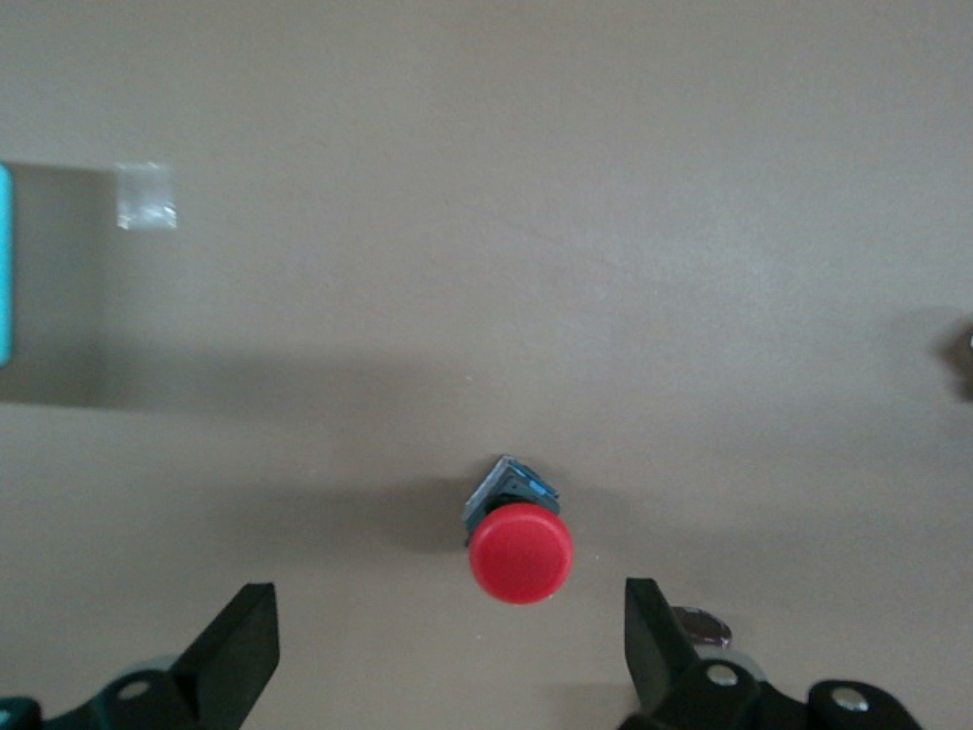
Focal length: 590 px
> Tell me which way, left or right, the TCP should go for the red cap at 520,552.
Right for the red cap at 520,552.
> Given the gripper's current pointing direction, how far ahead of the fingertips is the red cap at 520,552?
Something like 52 millimeters.
